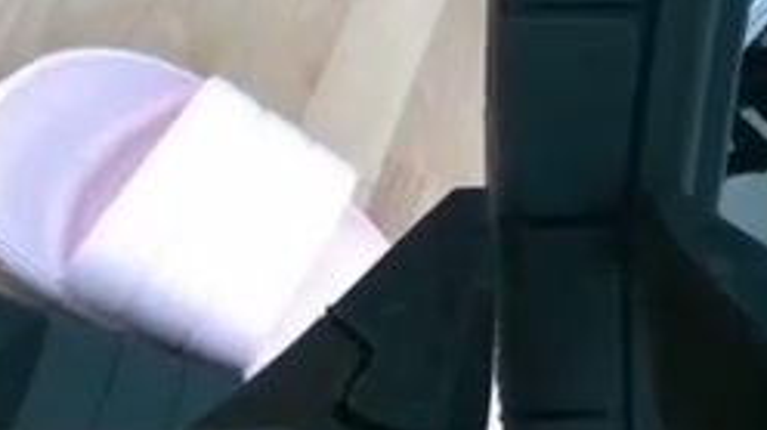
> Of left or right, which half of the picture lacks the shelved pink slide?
right
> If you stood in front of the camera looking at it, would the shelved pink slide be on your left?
no
